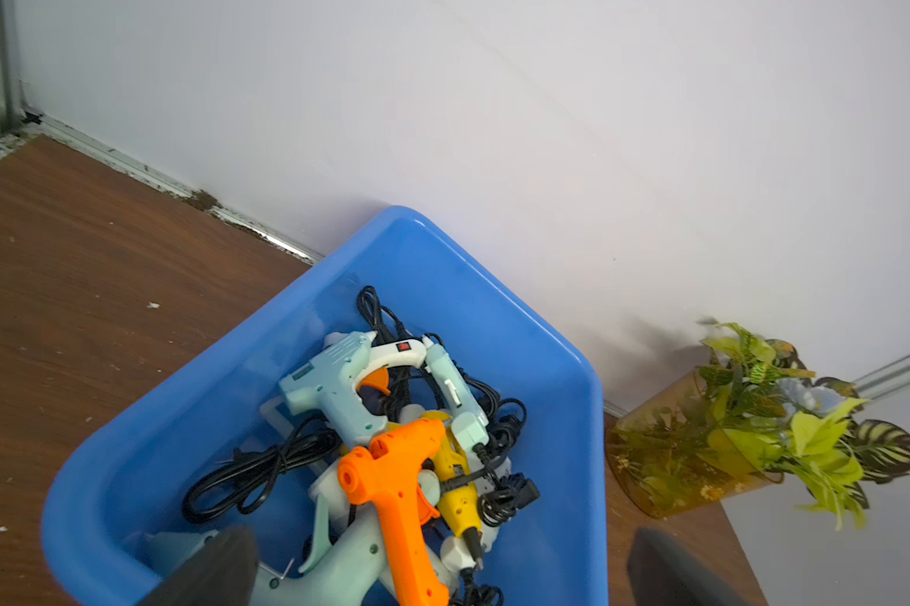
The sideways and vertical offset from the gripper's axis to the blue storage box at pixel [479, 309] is 2 inches right and 5 inches down.
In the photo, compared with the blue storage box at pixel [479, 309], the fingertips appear lower.
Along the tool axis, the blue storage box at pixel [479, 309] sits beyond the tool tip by 14 inches.
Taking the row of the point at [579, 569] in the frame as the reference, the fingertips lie above it.
